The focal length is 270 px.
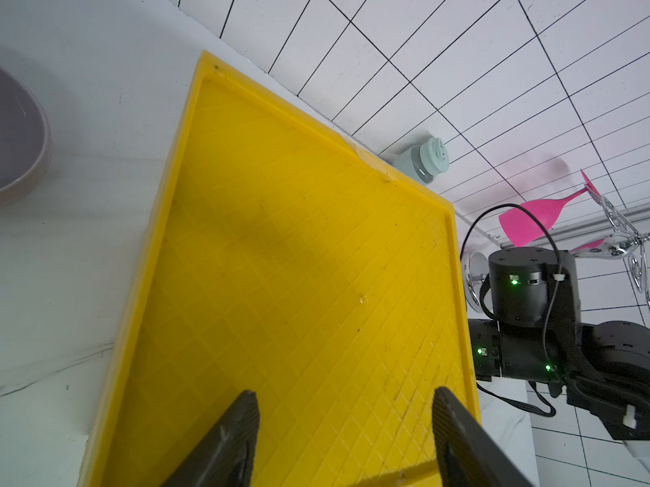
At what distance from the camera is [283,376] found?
0.112 metres

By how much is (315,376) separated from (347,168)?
0.109m

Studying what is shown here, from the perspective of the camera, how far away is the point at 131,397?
0.273ft

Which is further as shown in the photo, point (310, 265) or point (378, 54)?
point (378, 54)

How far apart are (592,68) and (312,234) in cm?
54.0

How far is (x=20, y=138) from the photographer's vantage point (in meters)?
0.230

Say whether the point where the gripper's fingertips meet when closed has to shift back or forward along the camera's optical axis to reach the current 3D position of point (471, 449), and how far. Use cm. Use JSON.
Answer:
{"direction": "back", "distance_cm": 3.0}

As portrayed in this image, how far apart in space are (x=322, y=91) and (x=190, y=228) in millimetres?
449

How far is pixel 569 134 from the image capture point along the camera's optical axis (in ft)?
1.613

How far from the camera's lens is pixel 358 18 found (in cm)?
37.7

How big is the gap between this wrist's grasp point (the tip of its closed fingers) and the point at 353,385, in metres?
0.039

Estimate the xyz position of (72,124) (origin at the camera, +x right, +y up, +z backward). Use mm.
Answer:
(-242, 107, -276)

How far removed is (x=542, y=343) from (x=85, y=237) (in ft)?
1.435

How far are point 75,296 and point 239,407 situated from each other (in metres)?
0.249

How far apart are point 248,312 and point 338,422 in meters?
0.062

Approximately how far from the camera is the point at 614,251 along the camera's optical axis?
1.563 ft

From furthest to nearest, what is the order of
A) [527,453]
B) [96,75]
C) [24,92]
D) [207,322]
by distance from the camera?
[527,453]
[96,75]
[24,92]
[207,322]

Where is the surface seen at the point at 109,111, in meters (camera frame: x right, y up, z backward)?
(-0.224, 0.129, -0.297)

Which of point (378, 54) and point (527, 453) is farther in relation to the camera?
point (527, 453)

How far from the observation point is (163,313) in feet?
0.304

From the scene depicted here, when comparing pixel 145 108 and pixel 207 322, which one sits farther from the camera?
pixel 145 108

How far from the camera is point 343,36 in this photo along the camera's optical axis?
0.399m

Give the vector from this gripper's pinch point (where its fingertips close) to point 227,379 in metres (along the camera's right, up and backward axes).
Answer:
(-0.040, 0.005, -0.004)

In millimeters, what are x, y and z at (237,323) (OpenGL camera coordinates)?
(-33, -29, -106)

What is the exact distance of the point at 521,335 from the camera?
26.4cm

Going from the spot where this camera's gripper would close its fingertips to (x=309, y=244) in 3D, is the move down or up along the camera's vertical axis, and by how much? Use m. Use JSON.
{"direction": "up", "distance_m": 0.050}

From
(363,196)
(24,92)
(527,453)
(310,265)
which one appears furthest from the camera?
(527,453)
